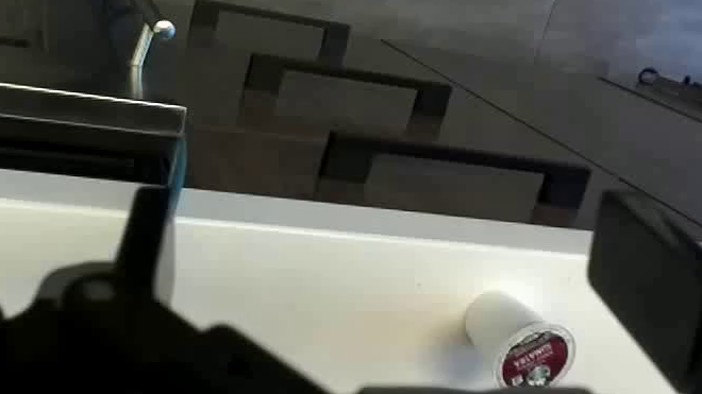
1. Tell me the distance from the viewpoint to the coffee pod at (518, 339).
approximately 46.6cm
2. Tell me the distance from the viewpoint to the spot at pixel (451, 34).
approximately 119.2cm
3. Tell me the distance from the viewpoint to the spot at pixel (157, 122).
approximately 42.5cm
4. Tell me the distance from the viewpoint to the spot at pixel (272, 279).
approximately 43.0cm
5. Tell me the distance from the viewpoint to the spot at pixel (681, 306).
approximately 14.0cm
